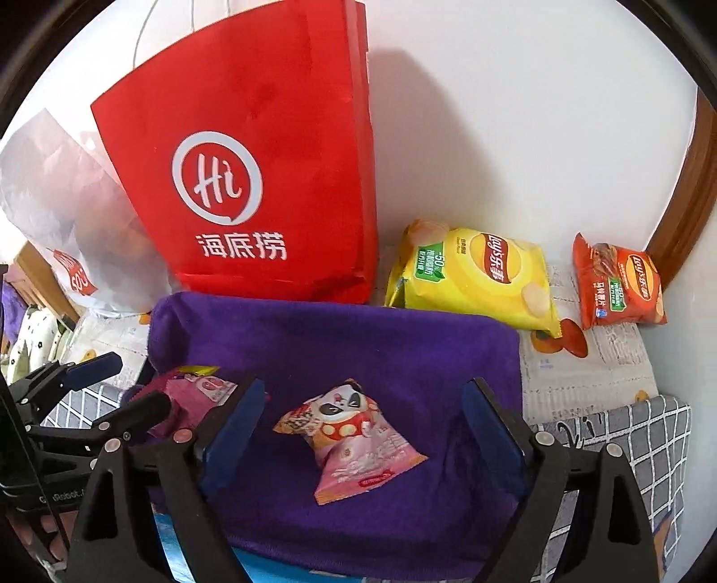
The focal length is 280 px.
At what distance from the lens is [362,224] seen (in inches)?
7.49

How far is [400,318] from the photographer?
233mm

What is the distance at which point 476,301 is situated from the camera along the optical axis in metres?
0.239

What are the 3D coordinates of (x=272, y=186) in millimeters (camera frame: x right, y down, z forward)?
(-63, -82, 171)

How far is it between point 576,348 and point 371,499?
10.17 inches

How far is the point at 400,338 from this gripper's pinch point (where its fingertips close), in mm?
111

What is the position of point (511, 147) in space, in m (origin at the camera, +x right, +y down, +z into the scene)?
(0.155, -0.165, 0.225)

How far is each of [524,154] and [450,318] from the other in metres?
0.199

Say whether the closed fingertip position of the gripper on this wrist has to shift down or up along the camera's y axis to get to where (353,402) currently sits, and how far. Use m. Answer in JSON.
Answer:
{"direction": "down", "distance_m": 0.028}

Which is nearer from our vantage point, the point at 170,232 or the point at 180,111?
the point at 180,111

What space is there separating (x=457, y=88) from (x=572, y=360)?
11.71 inches

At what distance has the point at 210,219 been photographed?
0.199 metres

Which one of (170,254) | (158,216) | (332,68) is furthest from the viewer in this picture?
(170,254)

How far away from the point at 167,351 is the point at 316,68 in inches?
10.77

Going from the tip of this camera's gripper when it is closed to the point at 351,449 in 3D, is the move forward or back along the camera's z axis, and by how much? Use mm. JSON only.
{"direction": "forward", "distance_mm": 28}

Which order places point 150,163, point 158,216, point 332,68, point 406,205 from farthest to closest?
point 406,205 > point 158,216 > point 150,163 > point 332,68

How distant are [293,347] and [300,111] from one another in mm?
193

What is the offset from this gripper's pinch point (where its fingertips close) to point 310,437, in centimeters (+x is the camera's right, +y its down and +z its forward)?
(-3.6, 5.0, 3.5)

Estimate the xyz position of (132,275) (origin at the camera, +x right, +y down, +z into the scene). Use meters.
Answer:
(-0.274, -0.035, 0.241)

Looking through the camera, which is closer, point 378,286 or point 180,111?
point 180,111

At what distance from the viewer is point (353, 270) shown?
225mm

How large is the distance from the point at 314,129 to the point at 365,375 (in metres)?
0.188

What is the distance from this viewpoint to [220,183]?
0.562 feet

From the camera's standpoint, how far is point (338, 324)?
24.0 cm

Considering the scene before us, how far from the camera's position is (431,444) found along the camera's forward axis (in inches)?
7.36

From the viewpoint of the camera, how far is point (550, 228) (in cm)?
28.9

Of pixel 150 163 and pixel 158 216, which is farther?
pixel 158 216
